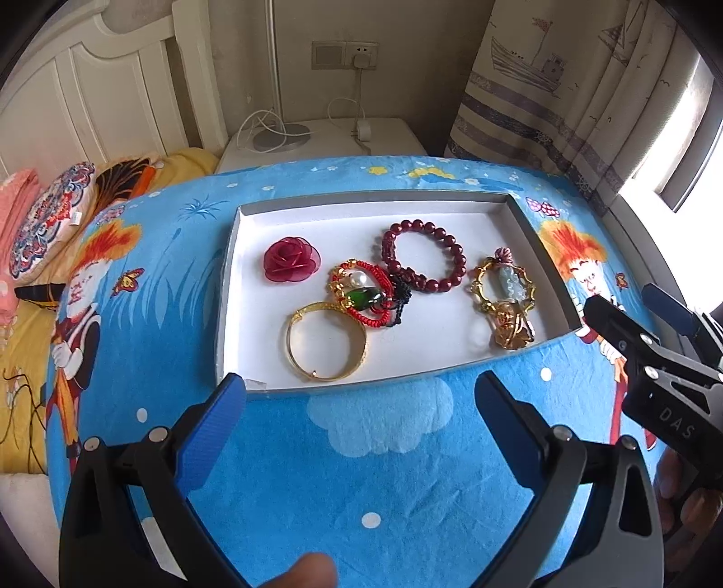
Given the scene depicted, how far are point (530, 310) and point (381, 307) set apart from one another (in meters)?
0.14

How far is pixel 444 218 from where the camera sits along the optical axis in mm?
276

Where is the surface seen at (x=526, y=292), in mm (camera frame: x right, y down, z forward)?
(157, -5, 230)

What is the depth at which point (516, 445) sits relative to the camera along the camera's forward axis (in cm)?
7.0

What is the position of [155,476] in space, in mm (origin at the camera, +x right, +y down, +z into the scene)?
(-52, 46, 45)

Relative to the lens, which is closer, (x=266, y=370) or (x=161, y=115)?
(x=266, y=370)

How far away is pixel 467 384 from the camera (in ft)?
0.63

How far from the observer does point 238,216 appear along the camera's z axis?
230mm

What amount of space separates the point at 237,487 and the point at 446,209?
0.31 m

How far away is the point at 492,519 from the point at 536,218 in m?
0.33

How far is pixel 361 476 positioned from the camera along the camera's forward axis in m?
0.16

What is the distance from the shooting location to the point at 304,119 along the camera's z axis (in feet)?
2.22

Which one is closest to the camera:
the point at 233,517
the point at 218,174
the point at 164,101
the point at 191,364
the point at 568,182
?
the point at 233,517

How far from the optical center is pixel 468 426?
0.579 ft

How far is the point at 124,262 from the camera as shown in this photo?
8.76 inches

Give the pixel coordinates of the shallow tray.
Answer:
[228, 290]

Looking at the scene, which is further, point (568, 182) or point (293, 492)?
point (568, 182)

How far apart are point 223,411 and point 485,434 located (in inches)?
6.96
